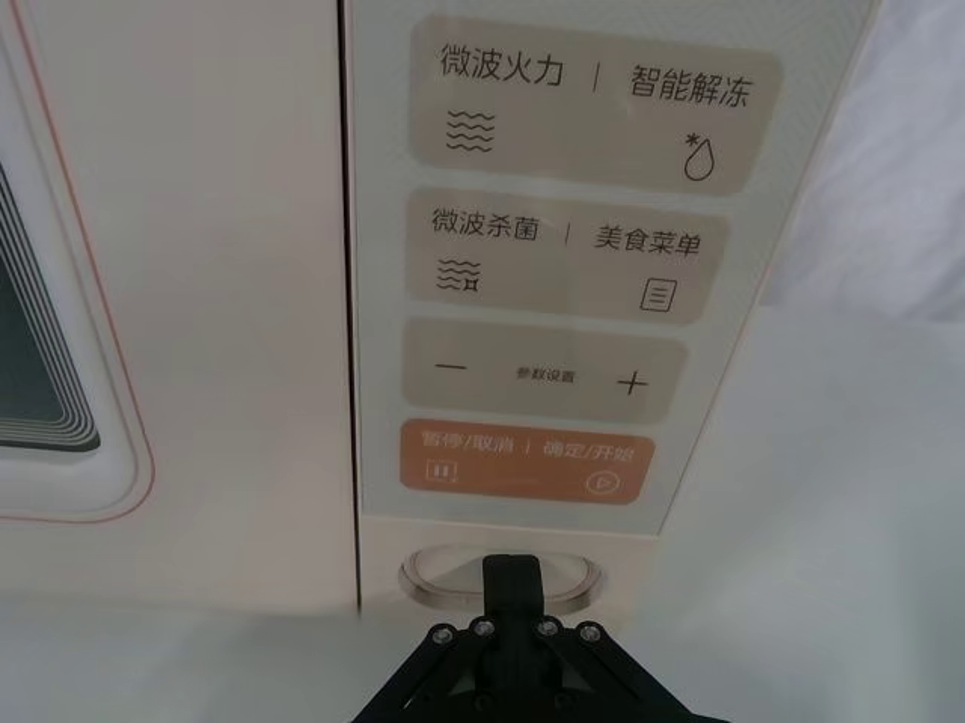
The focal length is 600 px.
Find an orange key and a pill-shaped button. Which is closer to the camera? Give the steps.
Orange key: pixel (528, 466), depth ≈ 13.9 cm
Pill-shaped button: pixel (439, 573), depth ≈ 16.4 cm
Depths: 13.9 < 16.4
Answer: orange key
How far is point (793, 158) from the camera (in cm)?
9.9
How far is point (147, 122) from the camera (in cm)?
9.7
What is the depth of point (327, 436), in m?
0.14
